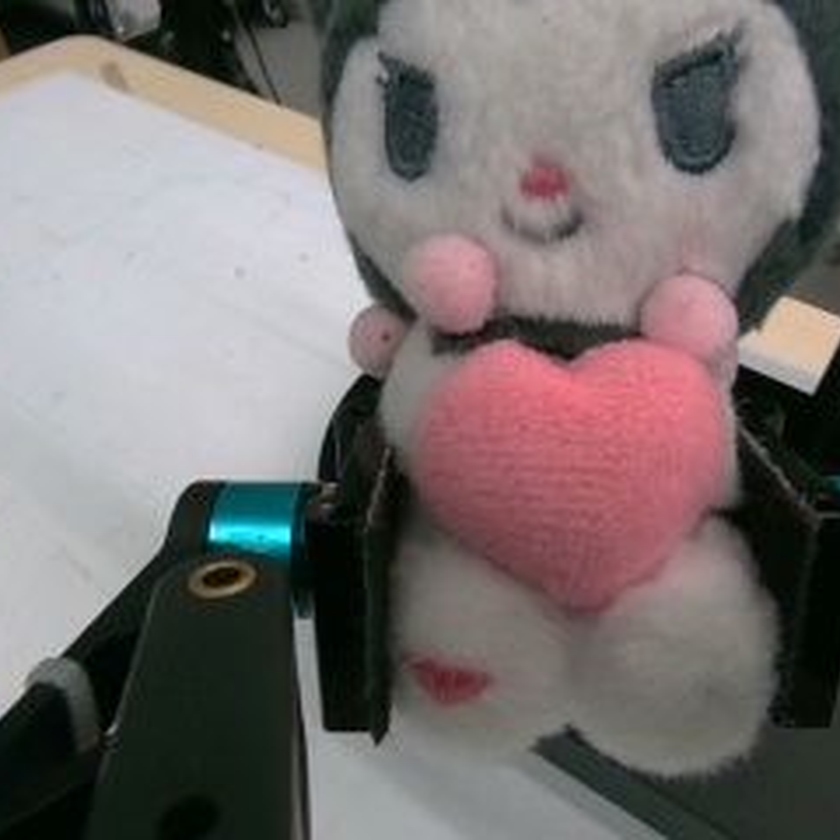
[request] Should someone behind the camera, looking the same way, grab the plush toy with their left or right hand if they want to reach across their body?
(a) left
(b) right
[reply] a
[request] Looking at a transparency of this image from the side where it reads correctly, is the plush toy to the right or left?
(a) right
(b) left
[reply] a
[request] If pixel rows were numbered from the bottom of the photo upward, which of the plush toy or the pink heart would sit on a higher-numbered row?
(a) the plush toy
(b) the pink heart
[reply] a
[request] Reading the photo row by row from the top, which of the plush toy or the pink heart would you reach first?
(a) the pink heart
(b) the plush toy
[reply] b
